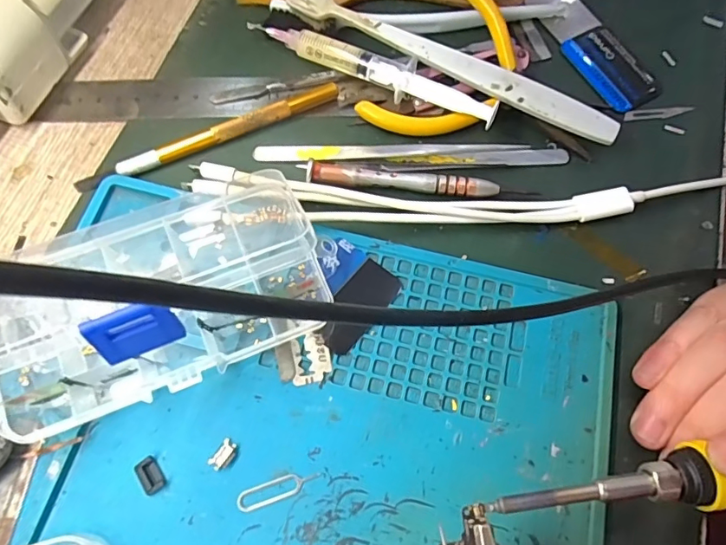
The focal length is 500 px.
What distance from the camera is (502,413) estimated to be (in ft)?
0.680

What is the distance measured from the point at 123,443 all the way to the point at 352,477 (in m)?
0.092

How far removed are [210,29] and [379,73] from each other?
10.4 cm

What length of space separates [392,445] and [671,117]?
226 mm

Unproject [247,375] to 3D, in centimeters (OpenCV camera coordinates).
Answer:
(-4.9, 4.4, 21.3)

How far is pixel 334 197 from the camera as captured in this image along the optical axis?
0.237 metres

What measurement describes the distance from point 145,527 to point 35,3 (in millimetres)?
233

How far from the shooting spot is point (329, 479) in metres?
0.199

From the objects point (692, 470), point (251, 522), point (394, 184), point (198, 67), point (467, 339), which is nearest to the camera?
point (692, 470)

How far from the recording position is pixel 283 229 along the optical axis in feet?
0.743

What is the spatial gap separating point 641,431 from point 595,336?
1.65 inches

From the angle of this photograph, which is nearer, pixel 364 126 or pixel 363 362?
pixel 363 362

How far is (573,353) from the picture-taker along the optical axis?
0.710ft

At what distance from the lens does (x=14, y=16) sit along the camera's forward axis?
8.98 inches

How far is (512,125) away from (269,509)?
215mm

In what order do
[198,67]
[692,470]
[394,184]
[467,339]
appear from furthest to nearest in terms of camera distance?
1. [198,67]
2. [394,184]
3. [467,339]
4. [692,470]

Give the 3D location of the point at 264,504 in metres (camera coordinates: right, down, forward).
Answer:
(-0.038, 0.090, 0.195)

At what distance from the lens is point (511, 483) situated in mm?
197

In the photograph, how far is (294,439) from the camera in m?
0.204

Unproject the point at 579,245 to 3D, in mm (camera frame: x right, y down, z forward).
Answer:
(105, -13, 237)

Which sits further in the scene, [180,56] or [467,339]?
[180,56]

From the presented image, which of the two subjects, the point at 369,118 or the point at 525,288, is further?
the point at 369,118

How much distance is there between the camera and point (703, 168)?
0.246 m
